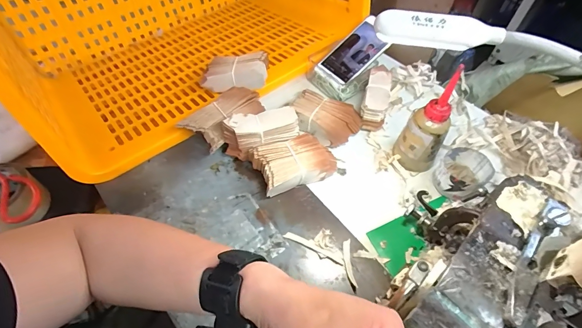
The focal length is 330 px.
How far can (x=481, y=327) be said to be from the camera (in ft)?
0.94

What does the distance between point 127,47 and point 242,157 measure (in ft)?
1.44

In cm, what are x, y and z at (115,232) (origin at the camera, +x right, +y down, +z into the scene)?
(-15.8, 6.1, 29.8)

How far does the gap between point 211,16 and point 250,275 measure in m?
0.76

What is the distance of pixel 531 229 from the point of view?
12.99 inches

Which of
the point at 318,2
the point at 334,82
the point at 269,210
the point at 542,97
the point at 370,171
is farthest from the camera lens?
the point at 542,97

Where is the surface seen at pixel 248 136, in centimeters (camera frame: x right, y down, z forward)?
(-6.4, -4.0, 49.3)

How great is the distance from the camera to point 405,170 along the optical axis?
53.2cm

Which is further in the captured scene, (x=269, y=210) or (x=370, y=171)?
(x=370, y=171)

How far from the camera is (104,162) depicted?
0.50 meters

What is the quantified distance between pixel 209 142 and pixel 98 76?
1.165 feet

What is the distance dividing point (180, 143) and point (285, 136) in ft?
0.58

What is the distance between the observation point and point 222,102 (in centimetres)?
51.9

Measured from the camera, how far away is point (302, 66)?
634 mm

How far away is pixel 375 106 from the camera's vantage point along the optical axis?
53.7cm

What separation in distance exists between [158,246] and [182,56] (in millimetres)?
540

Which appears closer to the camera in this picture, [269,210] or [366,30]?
[269,210]

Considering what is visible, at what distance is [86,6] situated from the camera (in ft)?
2.23

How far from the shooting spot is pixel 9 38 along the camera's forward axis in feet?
2.06

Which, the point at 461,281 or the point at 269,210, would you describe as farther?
the point at 269,210

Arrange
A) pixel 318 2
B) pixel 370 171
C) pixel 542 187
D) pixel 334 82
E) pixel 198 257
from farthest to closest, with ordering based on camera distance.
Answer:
pixel 318 2, pixel 334 82, pixel 370 171, pixel 542 187, pixel 198 257

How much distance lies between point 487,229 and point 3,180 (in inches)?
26.28

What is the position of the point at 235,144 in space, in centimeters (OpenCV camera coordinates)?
(-8.4, -2.9, 50.3)
